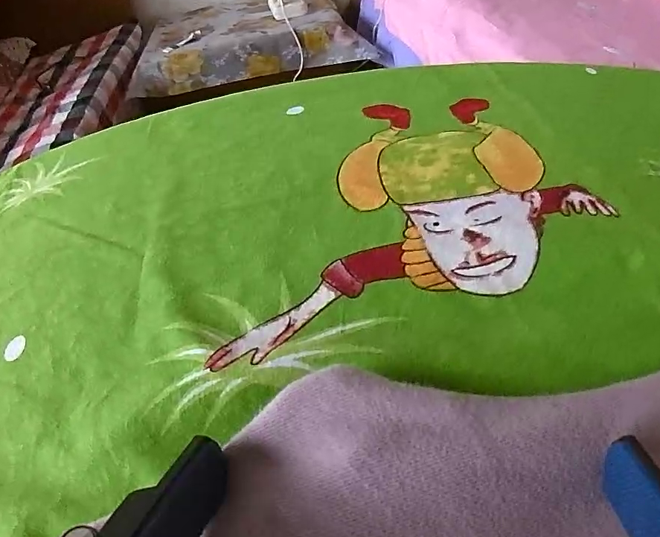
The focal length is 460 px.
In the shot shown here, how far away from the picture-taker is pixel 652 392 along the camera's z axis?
104 mm

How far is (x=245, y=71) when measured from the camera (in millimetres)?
904

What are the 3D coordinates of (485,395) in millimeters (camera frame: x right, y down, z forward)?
(45, 37, 124)

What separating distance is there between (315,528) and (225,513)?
2.3 cm

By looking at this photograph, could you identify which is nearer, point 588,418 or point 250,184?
point 588,418

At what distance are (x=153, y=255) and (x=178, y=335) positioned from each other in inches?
1.78

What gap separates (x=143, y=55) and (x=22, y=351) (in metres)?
0.985

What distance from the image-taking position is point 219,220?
0.190m

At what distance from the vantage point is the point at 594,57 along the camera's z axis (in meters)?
0.536

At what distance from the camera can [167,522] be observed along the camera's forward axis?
0.080 meters

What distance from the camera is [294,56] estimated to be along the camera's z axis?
907mm

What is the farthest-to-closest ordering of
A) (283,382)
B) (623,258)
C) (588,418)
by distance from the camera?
(623,258) > (283,382) > (588,418)

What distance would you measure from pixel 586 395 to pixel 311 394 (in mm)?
76

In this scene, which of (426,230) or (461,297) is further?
(426,230)

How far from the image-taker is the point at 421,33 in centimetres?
76.8

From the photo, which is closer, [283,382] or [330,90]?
[283,382]

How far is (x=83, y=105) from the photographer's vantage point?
0.756 metres

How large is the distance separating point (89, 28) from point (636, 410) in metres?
1.427

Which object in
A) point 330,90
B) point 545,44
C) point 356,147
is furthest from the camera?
point 545,44

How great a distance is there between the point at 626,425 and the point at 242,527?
10.3 centimetres

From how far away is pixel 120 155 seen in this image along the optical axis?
0.240 metres

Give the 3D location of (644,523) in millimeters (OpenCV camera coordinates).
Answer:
(65, 54, 69)

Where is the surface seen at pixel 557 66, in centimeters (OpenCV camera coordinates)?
(16.0, -15.5, 28.8)
